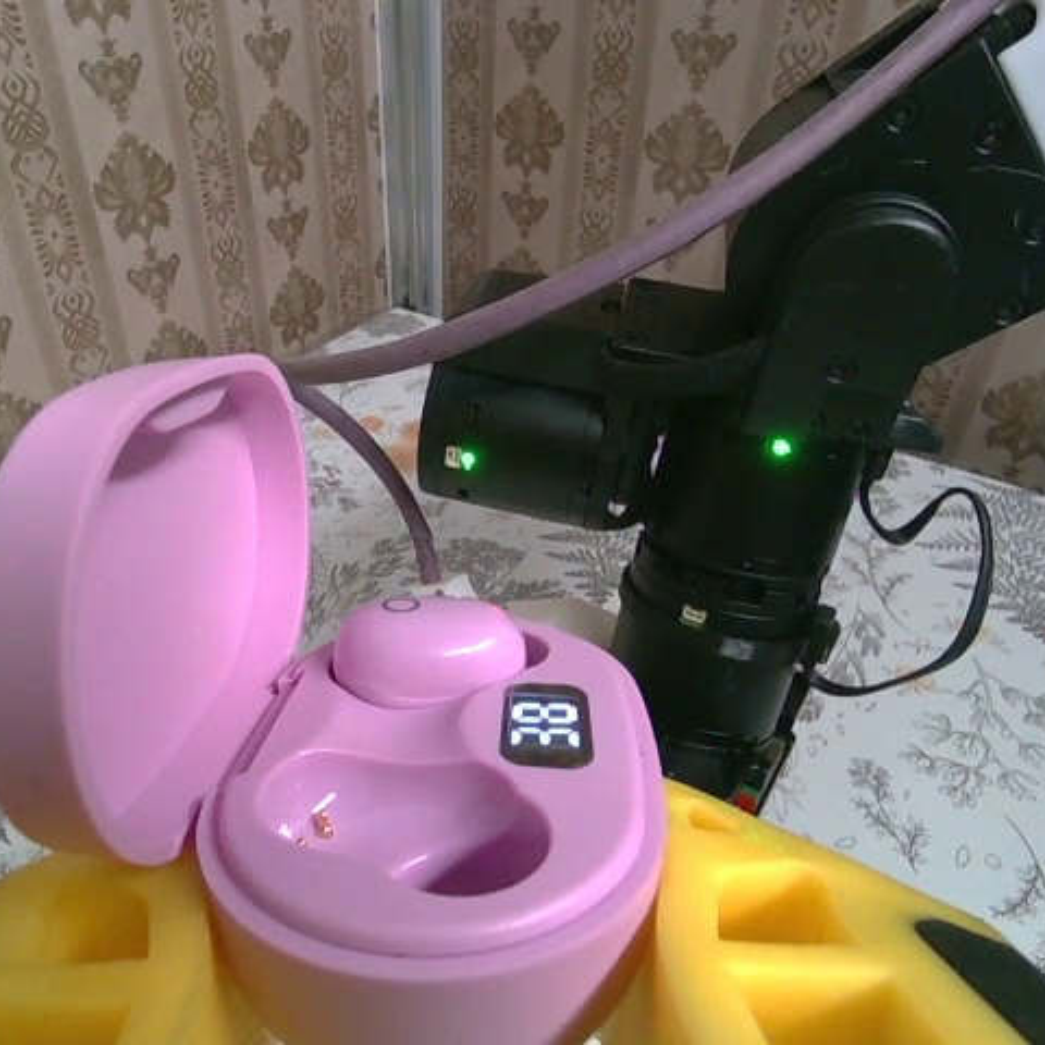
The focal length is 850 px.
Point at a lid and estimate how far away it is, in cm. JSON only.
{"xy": [127, 610], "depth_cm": 7.7}
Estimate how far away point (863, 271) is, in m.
0.177
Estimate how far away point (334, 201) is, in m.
0.754
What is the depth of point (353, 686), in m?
0.089
